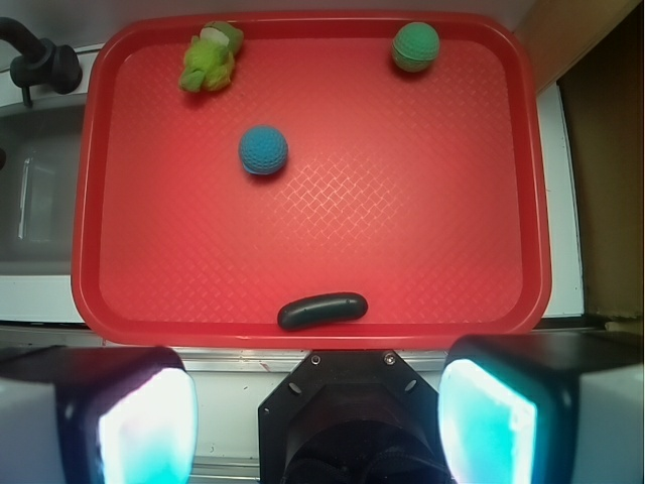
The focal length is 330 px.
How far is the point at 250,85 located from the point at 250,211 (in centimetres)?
12.5

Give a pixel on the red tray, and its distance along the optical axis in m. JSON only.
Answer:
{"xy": [312, 257], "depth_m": 0.302}

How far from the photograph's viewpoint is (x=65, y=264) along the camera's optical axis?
0.322m

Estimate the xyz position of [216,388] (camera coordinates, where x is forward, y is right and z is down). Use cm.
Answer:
(30.2, -8.3, 13.1)

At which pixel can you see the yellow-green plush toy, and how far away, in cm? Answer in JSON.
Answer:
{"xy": [210, 57], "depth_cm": 30.0}

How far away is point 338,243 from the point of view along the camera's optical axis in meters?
0.303

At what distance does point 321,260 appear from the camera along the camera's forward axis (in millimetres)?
301

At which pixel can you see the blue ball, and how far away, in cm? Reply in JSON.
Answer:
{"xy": [263, 149], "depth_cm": 28.6}

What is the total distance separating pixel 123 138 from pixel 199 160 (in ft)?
0.267

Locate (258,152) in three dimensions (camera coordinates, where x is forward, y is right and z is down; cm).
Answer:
(28.6, -4.1, -8.1)

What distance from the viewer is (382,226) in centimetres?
30.4

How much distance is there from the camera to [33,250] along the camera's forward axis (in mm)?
324

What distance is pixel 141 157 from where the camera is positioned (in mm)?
314

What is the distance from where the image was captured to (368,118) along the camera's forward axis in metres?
0.314

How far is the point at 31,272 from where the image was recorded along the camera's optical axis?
322mm

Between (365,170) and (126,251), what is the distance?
235 mm

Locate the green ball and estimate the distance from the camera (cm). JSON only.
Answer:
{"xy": [415, 47], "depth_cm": 29.0}

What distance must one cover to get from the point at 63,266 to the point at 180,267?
13.1 centimetres
